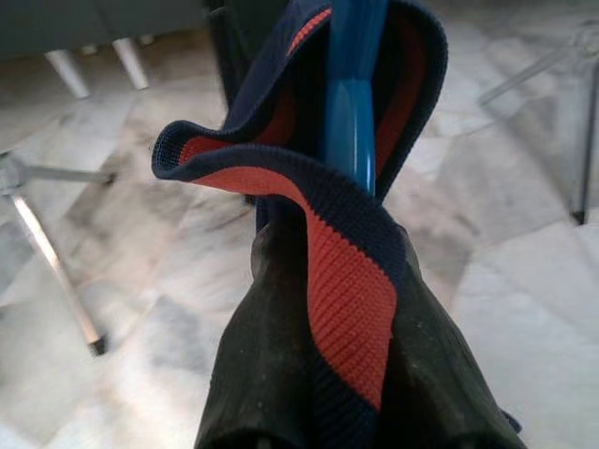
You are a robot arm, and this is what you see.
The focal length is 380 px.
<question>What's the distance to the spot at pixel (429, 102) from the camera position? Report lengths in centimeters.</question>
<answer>7.8 centimeters.</answer>
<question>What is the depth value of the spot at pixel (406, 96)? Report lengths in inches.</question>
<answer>Somewhere near 3.1 inches.</answer>
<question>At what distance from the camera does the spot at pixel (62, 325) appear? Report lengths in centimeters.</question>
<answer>It's 78.1 centimeters away.</answer>
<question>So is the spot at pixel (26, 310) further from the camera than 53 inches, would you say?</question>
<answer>no</answer>
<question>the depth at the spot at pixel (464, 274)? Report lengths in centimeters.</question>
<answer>I'd say 79.2 centimeters.</answer>
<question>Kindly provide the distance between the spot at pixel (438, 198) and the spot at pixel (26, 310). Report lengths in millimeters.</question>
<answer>958 millimeters or so.</answer>
